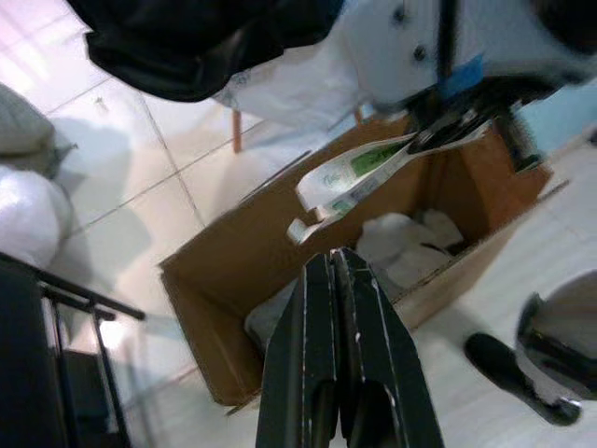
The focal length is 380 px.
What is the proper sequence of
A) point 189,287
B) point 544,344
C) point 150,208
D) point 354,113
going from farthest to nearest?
point 150,208 → point 354,113 → point 189,287 → point 544,344

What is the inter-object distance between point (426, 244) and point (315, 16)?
41.3 cm

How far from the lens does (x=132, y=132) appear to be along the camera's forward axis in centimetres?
114.0

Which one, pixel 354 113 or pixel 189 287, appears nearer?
pixel 189 287

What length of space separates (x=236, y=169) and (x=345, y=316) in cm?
93.6

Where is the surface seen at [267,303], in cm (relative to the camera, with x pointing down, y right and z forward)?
(14.6, -6.1, 67.7)

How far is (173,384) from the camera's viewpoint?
0.77 meters

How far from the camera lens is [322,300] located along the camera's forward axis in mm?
79

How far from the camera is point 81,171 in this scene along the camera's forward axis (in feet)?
3.62

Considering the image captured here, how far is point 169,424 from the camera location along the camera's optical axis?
732 mm

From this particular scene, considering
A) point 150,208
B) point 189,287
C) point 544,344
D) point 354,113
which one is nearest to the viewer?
point 544,344

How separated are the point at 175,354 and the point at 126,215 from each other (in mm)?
401

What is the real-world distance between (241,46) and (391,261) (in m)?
0.41

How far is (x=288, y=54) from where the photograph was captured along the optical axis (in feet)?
1.95

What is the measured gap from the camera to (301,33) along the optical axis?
21.56 inches

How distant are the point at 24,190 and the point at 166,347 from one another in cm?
51.6

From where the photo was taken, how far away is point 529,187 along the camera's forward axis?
0.42 meters

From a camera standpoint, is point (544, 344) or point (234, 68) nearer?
point (544, 344)

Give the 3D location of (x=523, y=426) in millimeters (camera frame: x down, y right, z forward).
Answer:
(327, 356, 605)

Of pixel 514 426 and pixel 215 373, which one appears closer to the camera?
pixel 215 373

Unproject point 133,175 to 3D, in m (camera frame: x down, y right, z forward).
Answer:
(-0.126, -0.461, 1.046)

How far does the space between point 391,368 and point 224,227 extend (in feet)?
1.36

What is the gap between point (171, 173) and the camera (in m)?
1.02
